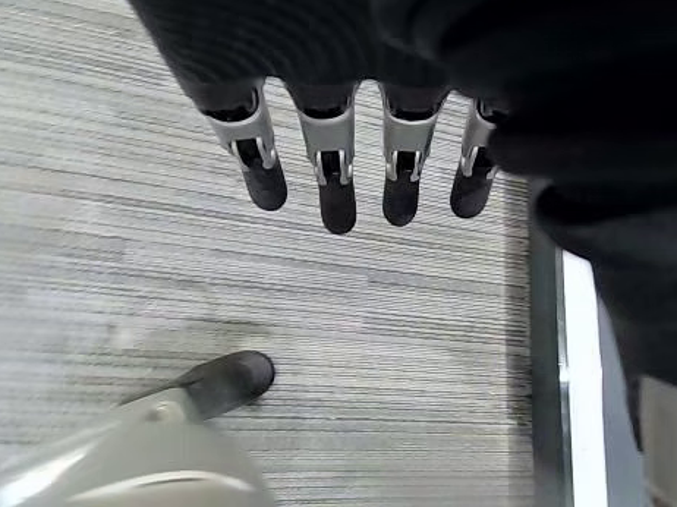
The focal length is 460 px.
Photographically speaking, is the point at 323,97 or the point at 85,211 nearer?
the point at 323,97

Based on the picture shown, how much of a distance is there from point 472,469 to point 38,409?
0.46 metres

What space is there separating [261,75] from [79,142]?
484 mm

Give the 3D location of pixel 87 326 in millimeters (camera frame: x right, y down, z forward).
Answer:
(-251, 73, 474)

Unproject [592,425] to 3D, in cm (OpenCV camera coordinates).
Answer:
(25.6, 17.3, 44.1)

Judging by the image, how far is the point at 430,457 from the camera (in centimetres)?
51.5

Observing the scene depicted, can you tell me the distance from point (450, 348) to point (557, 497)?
204 mm

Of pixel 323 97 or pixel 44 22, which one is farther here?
pixel 44 22

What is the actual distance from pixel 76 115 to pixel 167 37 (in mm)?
491

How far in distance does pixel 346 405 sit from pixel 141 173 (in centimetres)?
33.3

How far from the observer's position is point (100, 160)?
0.50 meters

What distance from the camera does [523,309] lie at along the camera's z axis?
0.57 metres

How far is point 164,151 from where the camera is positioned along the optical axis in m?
0.51

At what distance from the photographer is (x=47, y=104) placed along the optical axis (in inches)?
19.49

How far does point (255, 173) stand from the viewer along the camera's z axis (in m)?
0.16

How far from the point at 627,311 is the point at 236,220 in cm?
48.0

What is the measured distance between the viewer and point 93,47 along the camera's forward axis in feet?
1.68

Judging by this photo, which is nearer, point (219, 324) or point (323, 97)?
point (323, 97)

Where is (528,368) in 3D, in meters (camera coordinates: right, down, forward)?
(0.239, 0.145, 0.558)

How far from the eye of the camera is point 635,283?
0.06m

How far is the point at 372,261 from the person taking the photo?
0.54 meters
